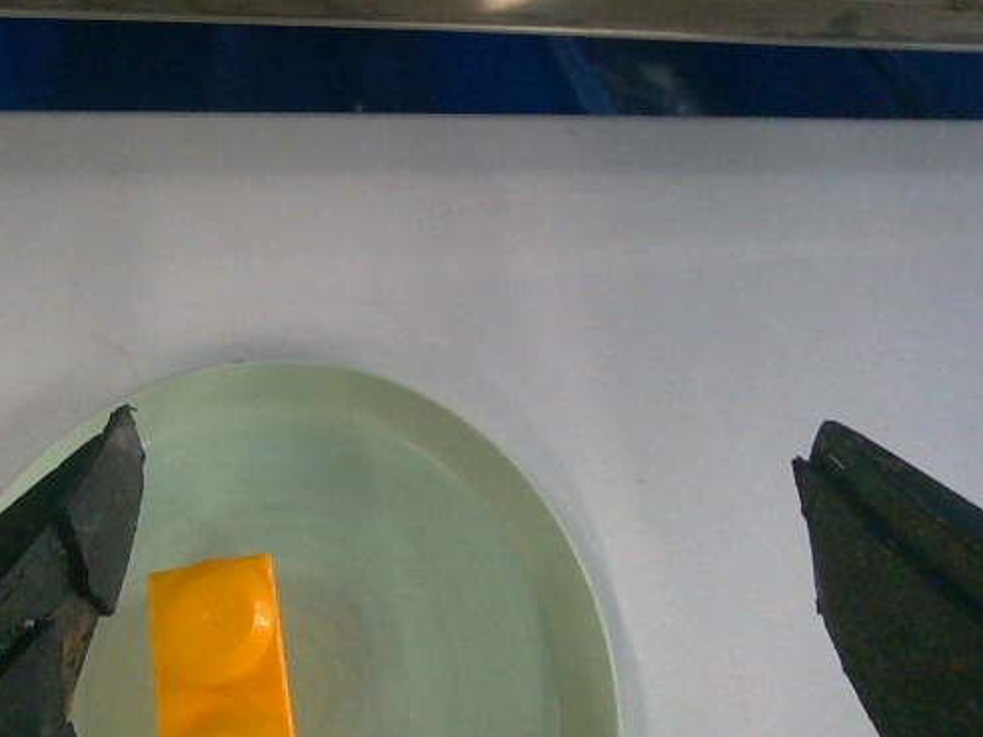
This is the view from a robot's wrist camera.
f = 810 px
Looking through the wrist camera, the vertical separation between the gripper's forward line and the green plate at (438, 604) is 5.2 inches down.
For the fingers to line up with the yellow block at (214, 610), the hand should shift 1.9 inches left.
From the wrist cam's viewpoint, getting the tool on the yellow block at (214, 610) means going down.
